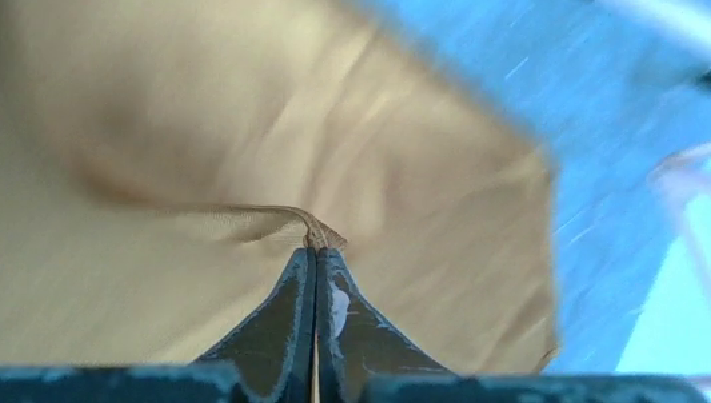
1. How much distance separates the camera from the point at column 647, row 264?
25 in.
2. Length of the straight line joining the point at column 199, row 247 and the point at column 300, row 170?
2 in.
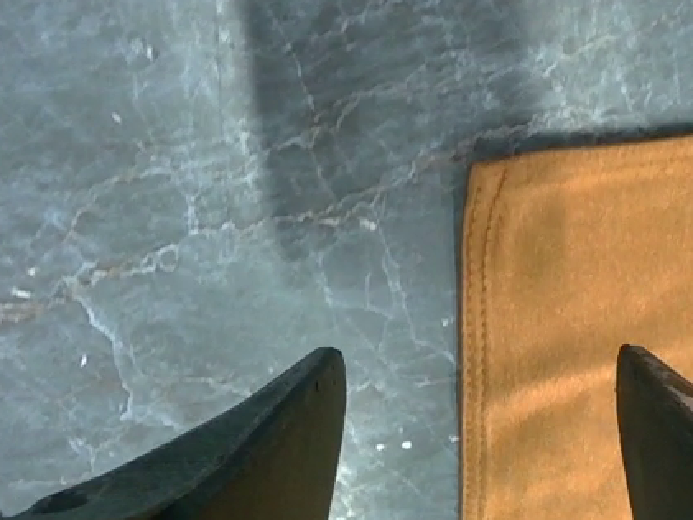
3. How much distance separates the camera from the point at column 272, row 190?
6 in.
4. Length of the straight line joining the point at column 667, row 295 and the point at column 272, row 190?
4 in.
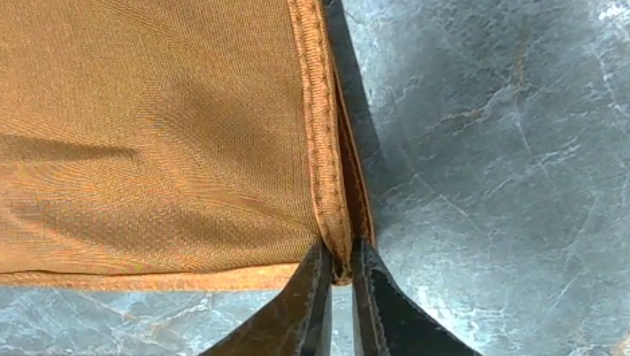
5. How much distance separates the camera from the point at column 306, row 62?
5 in.
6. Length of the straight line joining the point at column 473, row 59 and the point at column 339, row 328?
4 in.
